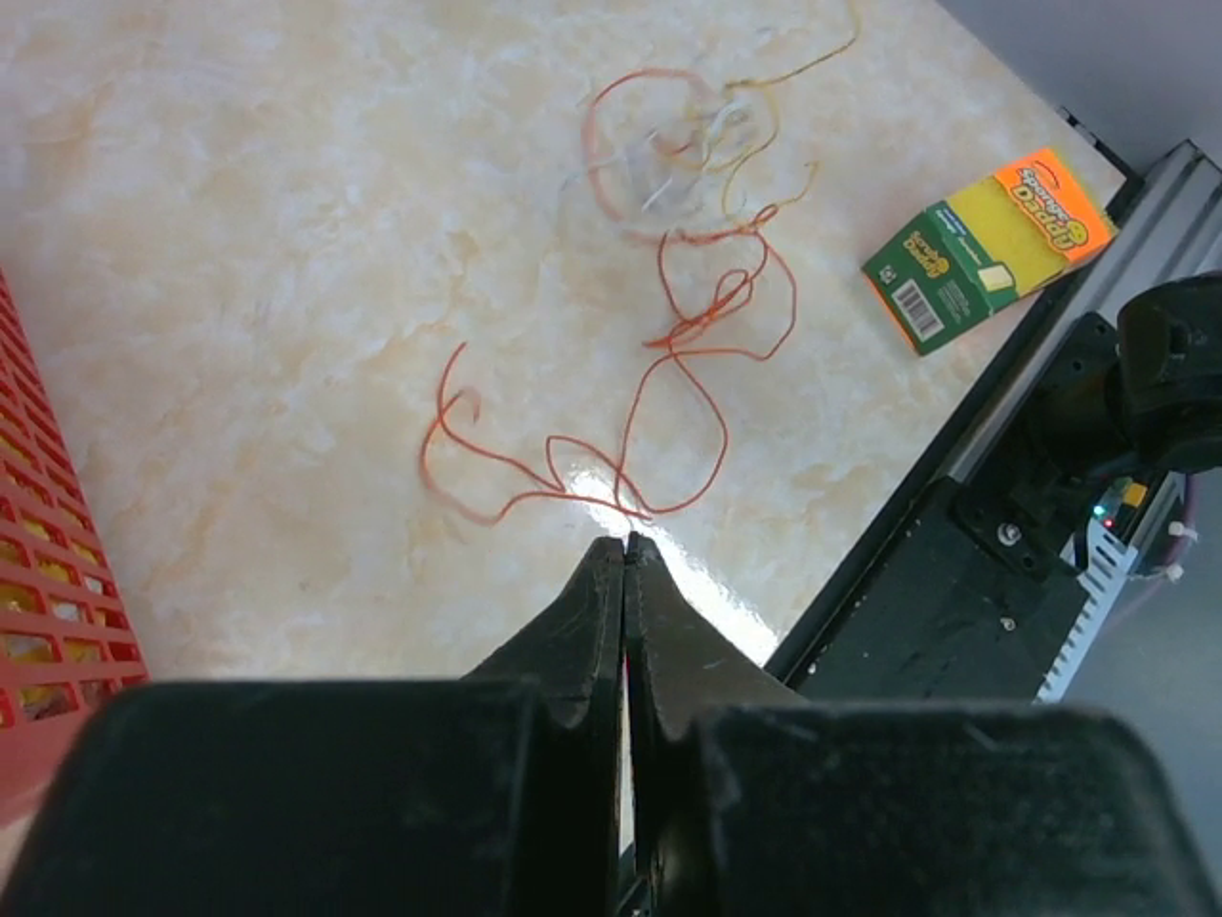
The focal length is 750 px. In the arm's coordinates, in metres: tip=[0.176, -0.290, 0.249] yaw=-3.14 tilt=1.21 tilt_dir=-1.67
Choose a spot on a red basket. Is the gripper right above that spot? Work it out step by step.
Red basket: at (69, 650)
Where the gripper would land: (513, 649)
Offset right in the picture ≈ -0.150 m
Offset up in the picture ≈ -0.012 m
Picture right, in the arm's axes = (cos(yaw), sin(yaw)) = (cos(-3.14), sin(-3.14)) = (-1.000, -0.002)
Picture up, in the arm's axes = (-sin(yaw), cos(yaw)) = (0.002, -1.000)
Move = offset right × picture right + offset up × picture up = -0.150 × (-1.000, -0.002) + (-0.012) × (0.002, -1.000) = (0.150, 0.012) m
Target = tip + move = (0.176, -0.290) + (0.150, 0.012) = (0.326, -0.278) m
Length of the move = √(0.150² + 0.012²) = 0.150 m
Lined up (within 0.02 m)? 0.150 ≥ 0.02, so no
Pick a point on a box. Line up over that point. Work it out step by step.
Box: at (1016, 230)
Where the gripper would land: (513, 649)
Offset right in the picture ≈ 0.272 m
Offset up in the picture ≈ 0.235 m
Picture right, in the arm's axes = (cos(yaw), sin(yaw)) = (cos(-3.14), sin(-3.14)) = (-1.000, -0.002)
Picture up, in the arm's axes = (-sin(yaw), cos(yaw)) = (0.002, -1.000)
Move = offset right × picture right + offset up × picture up = 0.272 × (-1.000, -0.002) + 0.235 × (0.002, -1.000) = (-0.272, -0.236) m
Target = tip + move = (0.176, -0.290) + (-0.272, -0.236) = (-0.096, -0.526) m
Length of the move = √((-0.272)² + (-0.236)²) = 0.360 m
Lined up before the move (within 0.02 m)? 0.360 ≥ 0.02, so no
